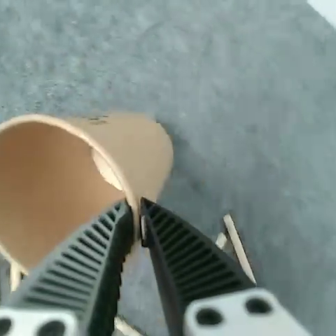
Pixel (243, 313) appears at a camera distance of 7.3 centimeters.
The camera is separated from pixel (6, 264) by 22.2 centimeters.
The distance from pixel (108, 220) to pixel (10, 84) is 17.5 centimeters.
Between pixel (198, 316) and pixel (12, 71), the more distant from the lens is pixel (12, 71).
